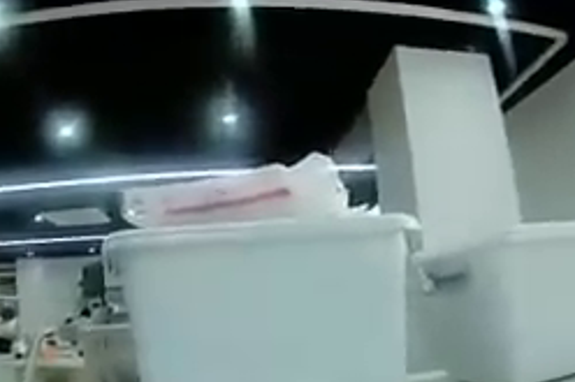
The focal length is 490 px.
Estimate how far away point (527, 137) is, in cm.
424.3
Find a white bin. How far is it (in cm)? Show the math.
Pixel: (263, 320)
Opposite edges: (136, 332), (404, 314)
Apparent span = √((404 - 136)² + (332 - 314)²) = 269 px
Actual span ≈ 36.9 cm
Depth = focal length · actual span / apparent span = 490 · 36.9 / 269 = 67.2 cm
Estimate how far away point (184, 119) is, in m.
4.229
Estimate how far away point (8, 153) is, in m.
4.049
